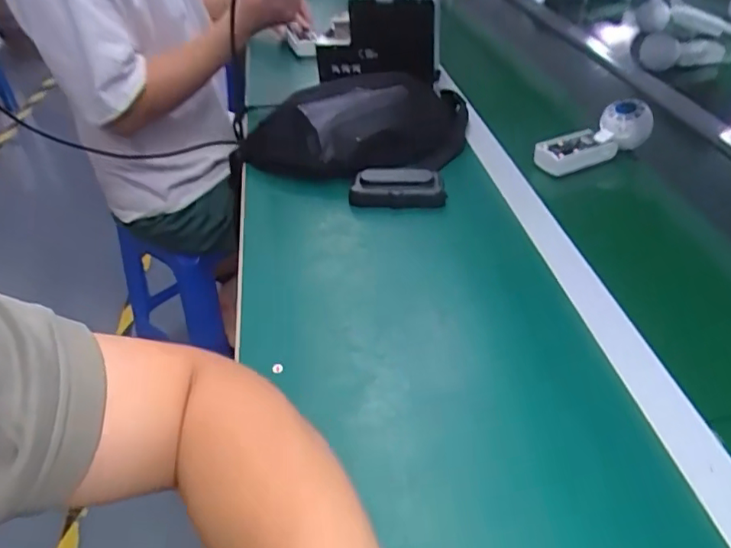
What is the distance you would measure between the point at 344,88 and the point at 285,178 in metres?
0.149

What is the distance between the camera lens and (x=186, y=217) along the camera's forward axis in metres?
1.021

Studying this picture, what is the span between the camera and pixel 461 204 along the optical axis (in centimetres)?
66.9

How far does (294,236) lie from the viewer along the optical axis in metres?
0.709

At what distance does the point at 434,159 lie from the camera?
0.682 metres

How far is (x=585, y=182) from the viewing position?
72.7 centimetres

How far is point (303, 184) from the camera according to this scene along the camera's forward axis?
0.678m

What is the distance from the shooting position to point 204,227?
1.033 meters

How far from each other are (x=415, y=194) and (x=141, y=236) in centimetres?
63.2

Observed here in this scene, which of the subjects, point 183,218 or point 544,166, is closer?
point 544,166

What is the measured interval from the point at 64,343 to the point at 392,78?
571mm

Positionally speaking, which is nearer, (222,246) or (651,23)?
(222,246)

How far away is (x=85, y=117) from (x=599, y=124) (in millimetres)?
735

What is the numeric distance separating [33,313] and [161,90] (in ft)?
2.465

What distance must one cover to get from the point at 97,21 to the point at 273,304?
1.391ft

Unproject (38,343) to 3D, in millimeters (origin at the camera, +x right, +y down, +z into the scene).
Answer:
(-152, 33, 275)

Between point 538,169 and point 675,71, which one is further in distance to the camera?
point 675,71

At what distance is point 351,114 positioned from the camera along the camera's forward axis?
72.8cm

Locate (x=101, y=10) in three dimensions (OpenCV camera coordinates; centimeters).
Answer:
(-34.5, -34.6, 76.4)

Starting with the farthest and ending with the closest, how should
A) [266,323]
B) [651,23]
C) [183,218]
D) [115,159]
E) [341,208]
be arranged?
[651,23]
[183,218]
[115,159]
[266,323]
[341,208]

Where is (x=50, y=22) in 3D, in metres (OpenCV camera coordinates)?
(-0.410, -0.329, 0.766)

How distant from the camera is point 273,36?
0.998 meters

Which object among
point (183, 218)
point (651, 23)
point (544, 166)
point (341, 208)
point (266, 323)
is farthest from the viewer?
point (651, 23)
